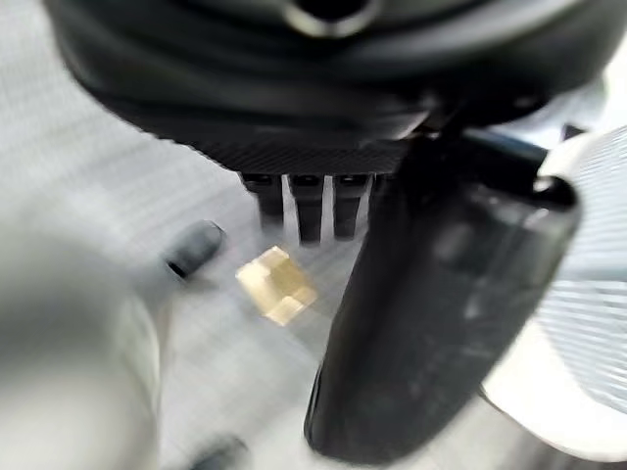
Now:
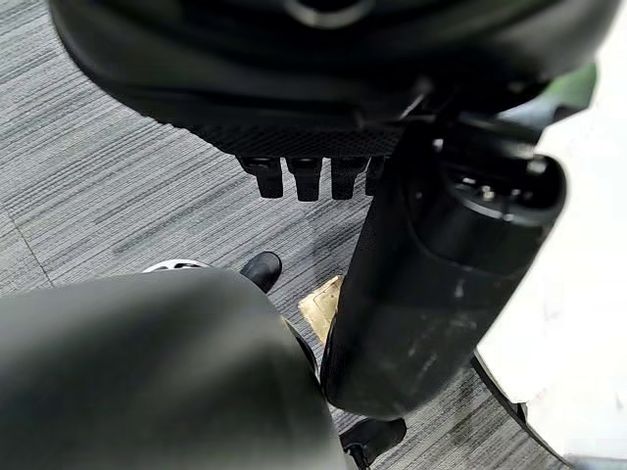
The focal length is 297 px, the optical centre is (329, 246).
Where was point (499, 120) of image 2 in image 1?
moved
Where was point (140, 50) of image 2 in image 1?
on the gripper
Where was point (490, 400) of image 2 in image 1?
hidden
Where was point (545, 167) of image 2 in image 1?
on the gripper
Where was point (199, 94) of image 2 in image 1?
on the gripper
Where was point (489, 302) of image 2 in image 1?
on the gripper
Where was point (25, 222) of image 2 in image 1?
out of view
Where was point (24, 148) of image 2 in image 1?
out of view
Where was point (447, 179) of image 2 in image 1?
on the gripper
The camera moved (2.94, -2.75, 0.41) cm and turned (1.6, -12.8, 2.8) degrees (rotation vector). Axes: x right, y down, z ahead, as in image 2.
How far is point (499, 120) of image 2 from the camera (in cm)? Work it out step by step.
In image 1: it moved, so can't triangulate
Estimated depth ≈ 5.2 cm
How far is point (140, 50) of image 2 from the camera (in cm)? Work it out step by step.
In image 1: it moves with the camera, so can't triangulate
Estimated depth ≈ 5.0 cm
